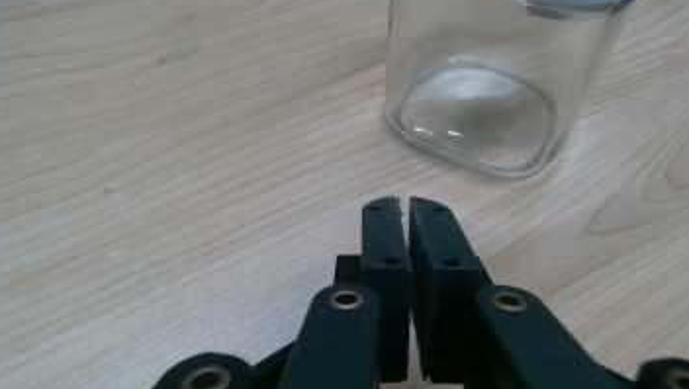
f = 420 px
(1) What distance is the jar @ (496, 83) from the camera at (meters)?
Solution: 0.195 meters.
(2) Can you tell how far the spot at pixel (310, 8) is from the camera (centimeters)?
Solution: 25.6 centimeters.
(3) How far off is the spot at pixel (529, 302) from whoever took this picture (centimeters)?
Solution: 6.7 centimeters.
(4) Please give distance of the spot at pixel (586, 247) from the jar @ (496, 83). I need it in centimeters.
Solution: 8.9 centimeters.
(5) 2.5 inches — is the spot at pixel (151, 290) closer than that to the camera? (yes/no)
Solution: No.
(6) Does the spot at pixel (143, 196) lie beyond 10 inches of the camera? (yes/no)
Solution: No.
